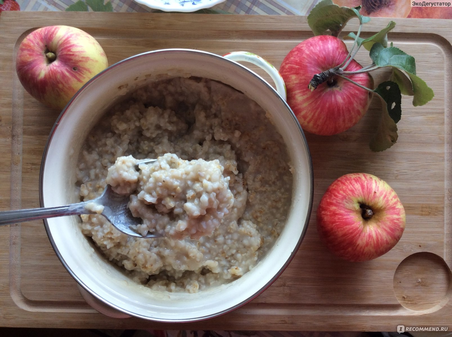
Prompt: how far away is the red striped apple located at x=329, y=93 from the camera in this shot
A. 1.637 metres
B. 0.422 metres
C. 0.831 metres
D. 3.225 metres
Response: B.

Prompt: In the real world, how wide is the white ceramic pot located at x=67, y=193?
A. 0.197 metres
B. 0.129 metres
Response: A.

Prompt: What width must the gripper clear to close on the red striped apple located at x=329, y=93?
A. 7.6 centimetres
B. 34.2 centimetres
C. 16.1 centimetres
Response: A.

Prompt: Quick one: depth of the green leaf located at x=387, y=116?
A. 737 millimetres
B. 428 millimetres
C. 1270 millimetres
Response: B.

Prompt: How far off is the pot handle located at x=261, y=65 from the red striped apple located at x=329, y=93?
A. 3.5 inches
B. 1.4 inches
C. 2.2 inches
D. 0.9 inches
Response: C.

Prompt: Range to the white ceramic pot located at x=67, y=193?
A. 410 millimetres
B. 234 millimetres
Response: A.

